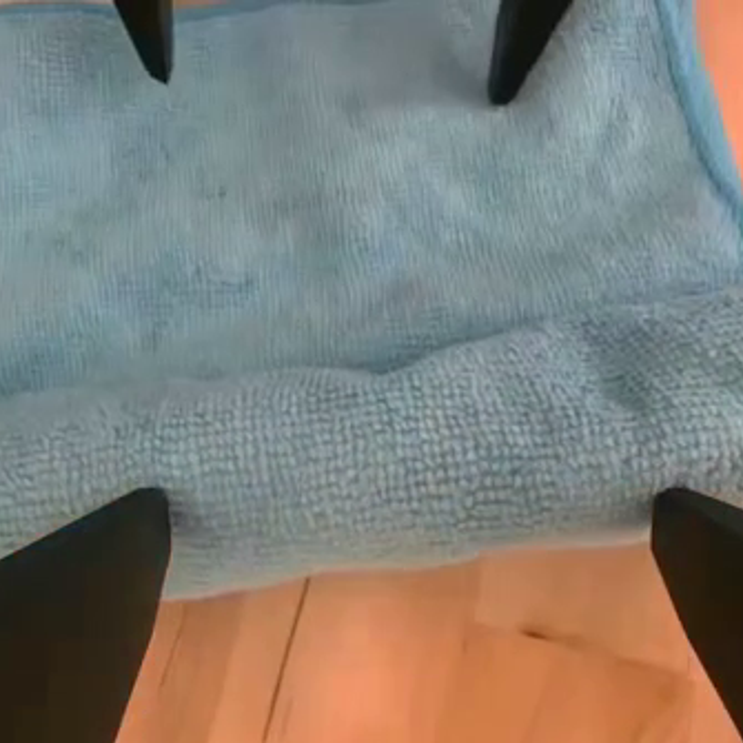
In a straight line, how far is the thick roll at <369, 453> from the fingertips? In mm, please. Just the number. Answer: 15
